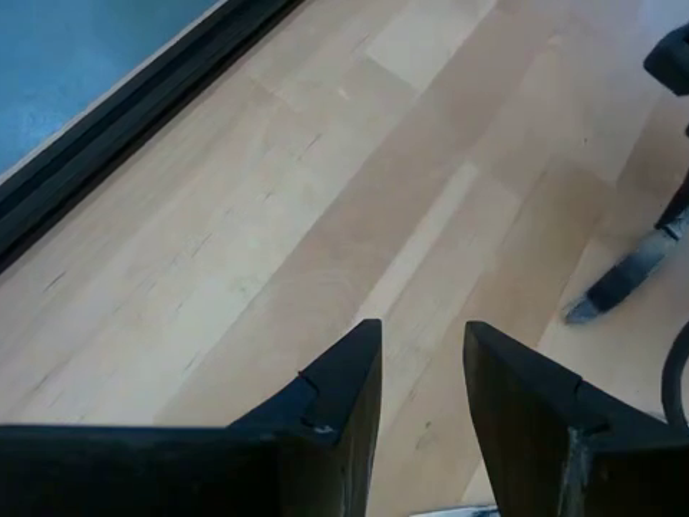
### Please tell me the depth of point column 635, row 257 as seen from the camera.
286 mm

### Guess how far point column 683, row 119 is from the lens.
338 mm

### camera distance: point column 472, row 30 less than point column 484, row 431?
No

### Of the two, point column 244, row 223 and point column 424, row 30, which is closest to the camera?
Point column 244, row 223

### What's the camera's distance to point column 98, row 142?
239 mm

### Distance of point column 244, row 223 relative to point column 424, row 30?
189 mm

